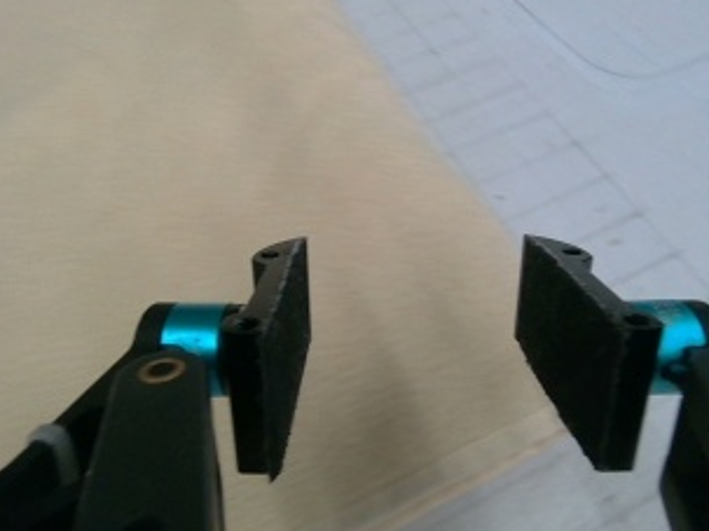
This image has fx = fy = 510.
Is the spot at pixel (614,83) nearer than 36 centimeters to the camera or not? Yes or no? yes
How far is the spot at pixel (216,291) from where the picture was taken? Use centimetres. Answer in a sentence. It's roughly 18.5 centimeters from the lens.
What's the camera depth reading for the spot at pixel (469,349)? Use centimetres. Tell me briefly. About 16.6 centimeters from the camera.
